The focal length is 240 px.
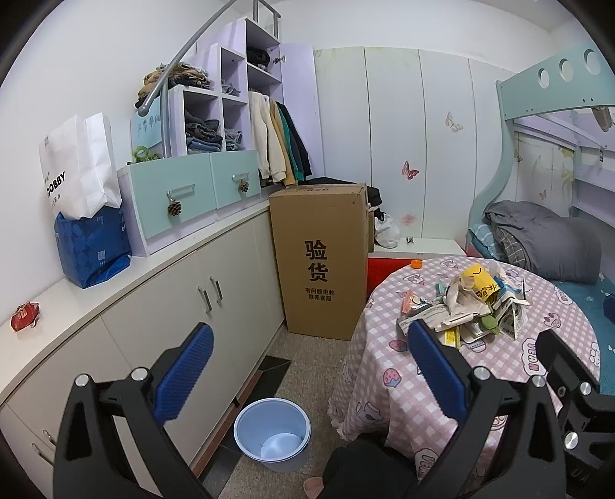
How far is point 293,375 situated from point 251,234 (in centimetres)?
72.0

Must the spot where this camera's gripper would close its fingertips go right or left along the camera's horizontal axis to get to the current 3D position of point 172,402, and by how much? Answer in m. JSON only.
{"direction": "left", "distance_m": 0.050}

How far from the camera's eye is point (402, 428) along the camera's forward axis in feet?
0.772

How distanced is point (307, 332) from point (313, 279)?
37.1 cm

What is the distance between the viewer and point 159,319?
0.542 meters

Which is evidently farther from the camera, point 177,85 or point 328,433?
point 328,433

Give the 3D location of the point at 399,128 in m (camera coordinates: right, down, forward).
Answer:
(0.617, -0.877, 1.369)

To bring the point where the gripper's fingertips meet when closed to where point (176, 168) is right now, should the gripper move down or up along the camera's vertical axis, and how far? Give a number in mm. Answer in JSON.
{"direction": "up", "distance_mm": 333}

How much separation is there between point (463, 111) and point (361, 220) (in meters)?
1.214

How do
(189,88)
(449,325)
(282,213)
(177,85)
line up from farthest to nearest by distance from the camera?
(282,213) > (189,88) > (177,85) > (449,325)

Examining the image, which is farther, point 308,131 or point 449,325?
point 308,131

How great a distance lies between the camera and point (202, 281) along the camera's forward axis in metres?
0.722

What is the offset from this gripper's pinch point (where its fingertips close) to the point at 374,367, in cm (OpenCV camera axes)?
(9.6, 13.0, 18.2)

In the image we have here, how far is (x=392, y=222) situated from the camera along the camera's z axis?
1515mm

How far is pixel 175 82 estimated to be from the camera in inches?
23.69

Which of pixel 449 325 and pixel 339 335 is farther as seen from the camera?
pixel 339 335

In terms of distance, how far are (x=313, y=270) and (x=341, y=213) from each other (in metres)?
0.326

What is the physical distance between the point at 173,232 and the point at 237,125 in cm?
73.2

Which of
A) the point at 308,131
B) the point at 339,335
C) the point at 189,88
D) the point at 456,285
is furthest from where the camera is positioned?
the point at 308,131

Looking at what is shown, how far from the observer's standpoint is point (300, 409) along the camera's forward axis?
0.645 metres

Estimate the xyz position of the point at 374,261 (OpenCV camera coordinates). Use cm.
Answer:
(40.9, 3.3, 144.3)

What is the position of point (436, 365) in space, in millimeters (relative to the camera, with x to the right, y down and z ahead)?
(51, 43, 77)

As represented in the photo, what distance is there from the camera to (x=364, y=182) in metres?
1.595

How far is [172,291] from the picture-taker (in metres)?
0.594

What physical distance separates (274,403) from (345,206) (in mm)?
826

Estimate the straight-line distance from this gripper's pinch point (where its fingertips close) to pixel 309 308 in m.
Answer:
1.170

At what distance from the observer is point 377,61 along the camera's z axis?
3.891ft
